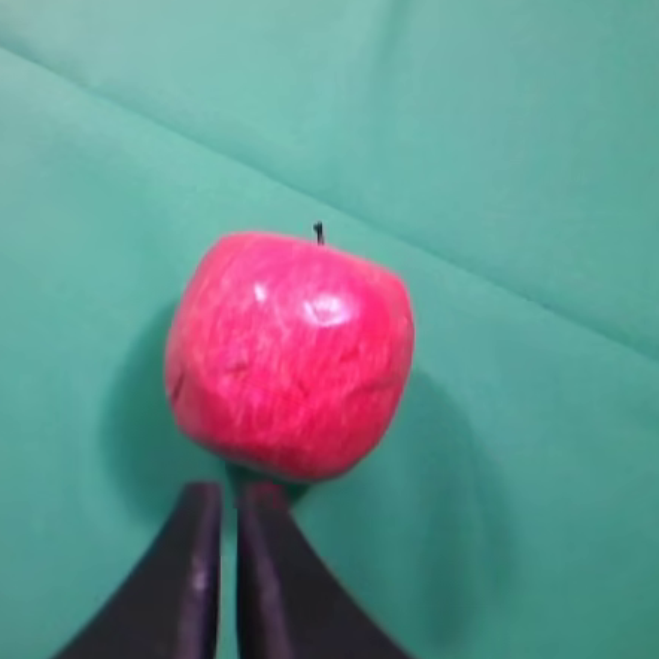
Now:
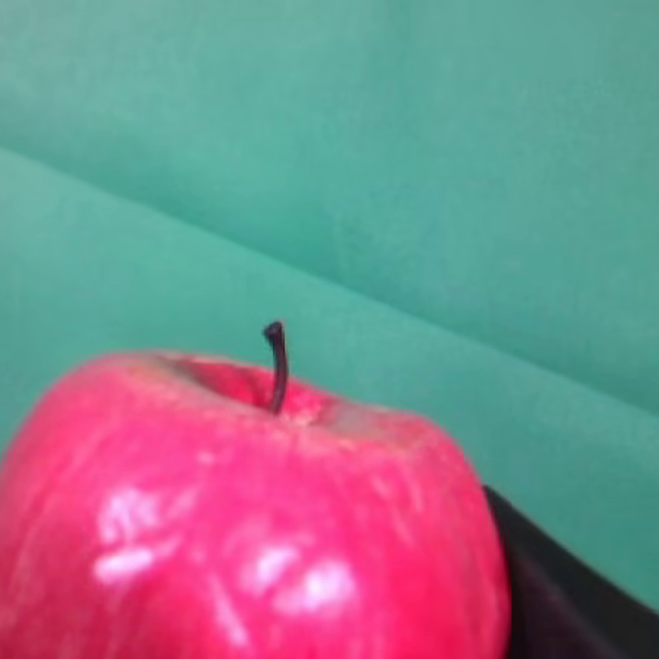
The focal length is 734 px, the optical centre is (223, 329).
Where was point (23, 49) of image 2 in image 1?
[180, 75]
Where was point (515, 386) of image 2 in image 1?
[432, 271]
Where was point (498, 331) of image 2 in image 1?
[425, 241]
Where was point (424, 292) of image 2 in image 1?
[386, 218]
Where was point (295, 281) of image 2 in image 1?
[318, 207]
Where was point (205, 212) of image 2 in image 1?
[271, 167]
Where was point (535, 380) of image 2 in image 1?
[444, 268]
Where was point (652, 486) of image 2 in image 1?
[504, 328]
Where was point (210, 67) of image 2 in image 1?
[279, 92]
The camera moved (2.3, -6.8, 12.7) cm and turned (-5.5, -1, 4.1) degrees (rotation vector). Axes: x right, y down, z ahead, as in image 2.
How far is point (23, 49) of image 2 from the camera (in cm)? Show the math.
In image 1: (180, 75)
Lens distortion: small
Corrected for the turn = (180, 75) rotated by (5.5, 1, -4.1) degrees = (170, -3)
Parallax in x = 170 - 23 = 147 px
Pixels from centre = 170 - 223 = -53 px
Depth = (focal length × move right - pixels from centre × move ahead) / parallax = (734 × 2.3 - (-53) × 12.7) / 147 = (1688.2 - (-673.1)) / 147 = 2361.3 / 147 = 16.1 cm
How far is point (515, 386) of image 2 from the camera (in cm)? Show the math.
In image 1: (432, 271)
Lens distortion: small
Corrected for the turn = (432, 271) rotated by (5.5, 1, -4.1) degrees = (441, 183)
Parallax in y = 183 - 386 = -203 px
Pixels from centre = 183 - 329 = -146 px
Depth = (focal length × move down - pixels from centre × move ahead) / parallax = (734 × (-6.8) - (-146) × 12.7) / (-203) = (-4991.2 - (-1854.2)) / (-203) = -3137 / (-203) = 15.5 cm
